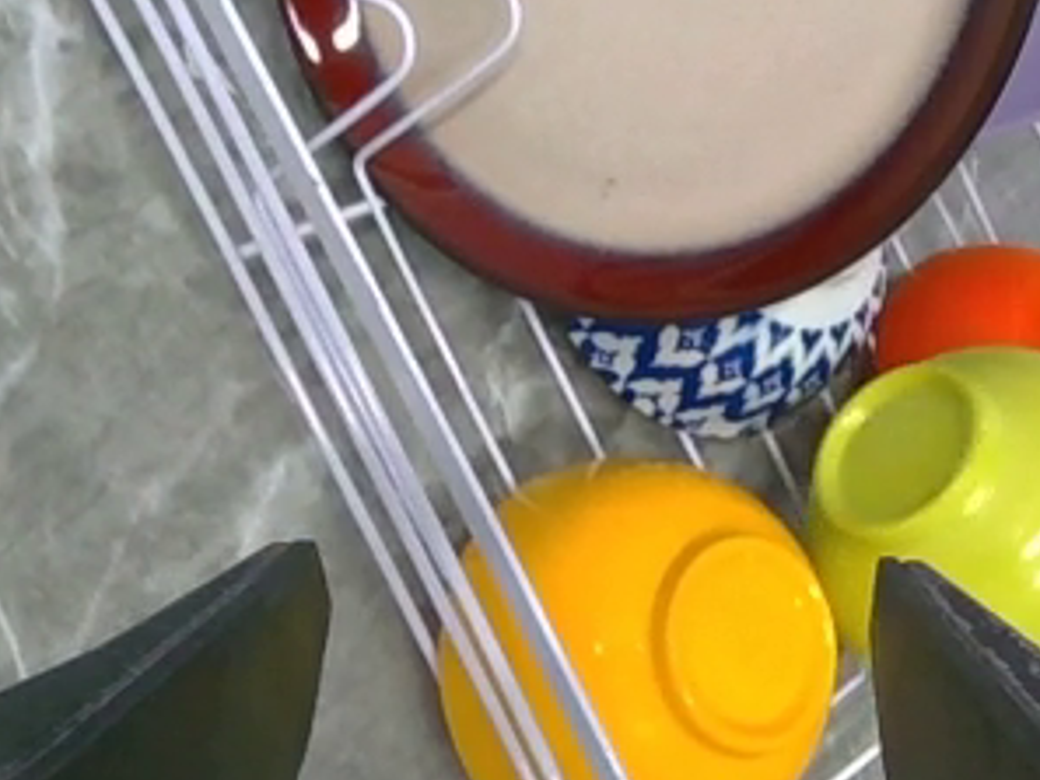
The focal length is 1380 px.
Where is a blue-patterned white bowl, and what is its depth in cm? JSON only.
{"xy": [719, 379], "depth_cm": 38.5}
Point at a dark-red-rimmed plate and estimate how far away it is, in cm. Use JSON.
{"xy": [323, 22], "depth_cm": 36.2}
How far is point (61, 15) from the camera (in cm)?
35.9
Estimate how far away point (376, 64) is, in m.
0.367
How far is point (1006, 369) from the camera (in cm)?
37.1
